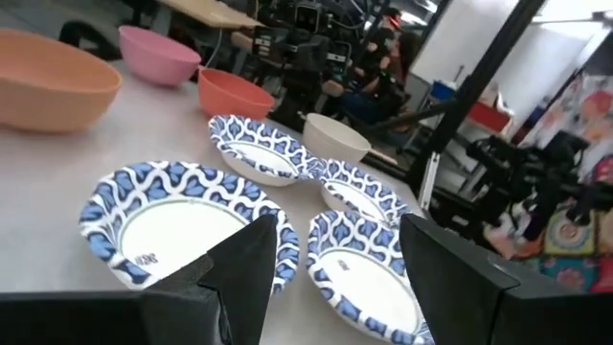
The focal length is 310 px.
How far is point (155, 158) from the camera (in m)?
0.404
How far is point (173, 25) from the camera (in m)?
2.033
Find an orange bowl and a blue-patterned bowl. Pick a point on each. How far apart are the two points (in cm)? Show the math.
Orange bowl: pixel (58, 101), depth ≈ 30.7 cm
Blue-patterned bowl: pixel (167, 207), depth ≈ 32.6 cm
Difference in the image plane ≈ 14.8 cm
Depth difference = 32.6 − 30.7 = 1.9 cm
Straight-line distance = √(difference in the image plane² + depth difference²) = √(14.8² + 1.9²) = 14.9 cm
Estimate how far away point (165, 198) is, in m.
0.328
